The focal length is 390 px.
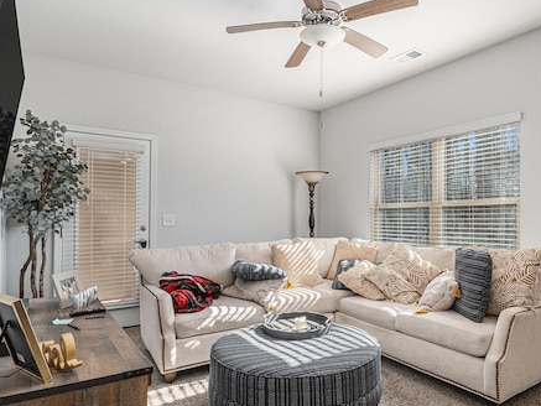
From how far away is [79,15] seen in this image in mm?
3215

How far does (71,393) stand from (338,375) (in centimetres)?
117

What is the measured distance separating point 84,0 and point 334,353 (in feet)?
9.72

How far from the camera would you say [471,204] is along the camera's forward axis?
358 cm

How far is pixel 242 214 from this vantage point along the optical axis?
16.4 ft

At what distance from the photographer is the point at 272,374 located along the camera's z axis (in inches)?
73.5

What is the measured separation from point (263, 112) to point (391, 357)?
3460mm

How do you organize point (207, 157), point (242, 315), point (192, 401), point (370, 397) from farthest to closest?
point (207, 157), point (242, 315), point (192, 401), point (370, 397)

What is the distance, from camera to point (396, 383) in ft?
8.66

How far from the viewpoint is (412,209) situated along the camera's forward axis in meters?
4.21

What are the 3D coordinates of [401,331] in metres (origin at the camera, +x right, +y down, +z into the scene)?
(1.00, 0.97, 2.84)

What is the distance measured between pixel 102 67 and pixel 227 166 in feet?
5.44

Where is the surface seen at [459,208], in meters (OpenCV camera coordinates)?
(1.88, 0.06, 3.70)

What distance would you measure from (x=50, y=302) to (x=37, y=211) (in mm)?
991

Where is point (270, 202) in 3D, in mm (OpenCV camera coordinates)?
(16, -2, 5210)

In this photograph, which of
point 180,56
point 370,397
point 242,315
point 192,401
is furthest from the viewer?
point 180,56

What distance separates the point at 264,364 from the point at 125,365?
2.63ft

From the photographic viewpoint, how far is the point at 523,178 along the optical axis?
315cm

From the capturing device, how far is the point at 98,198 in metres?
4.17

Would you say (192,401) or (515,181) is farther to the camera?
(515,181)

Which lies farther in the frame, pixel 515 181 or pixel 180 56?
pixel 180 56

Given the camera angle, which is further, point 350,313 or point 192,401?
point 350,313

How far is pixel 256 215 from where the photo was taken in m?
5.11
